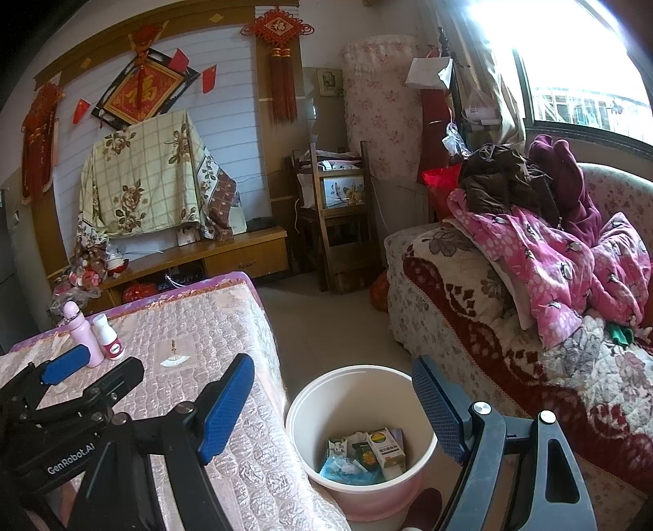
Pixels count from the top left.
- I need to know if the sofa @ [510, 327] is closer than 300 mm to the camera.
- no
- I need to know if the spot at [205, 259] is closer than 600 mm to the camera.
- no
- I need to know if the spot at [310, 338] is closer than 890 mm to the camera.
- no
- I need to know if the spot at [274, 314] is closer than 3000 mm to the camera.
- yes
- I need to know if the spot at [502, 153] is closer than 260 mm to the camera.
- no
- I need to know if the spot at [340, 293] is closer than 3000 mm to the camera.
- yes
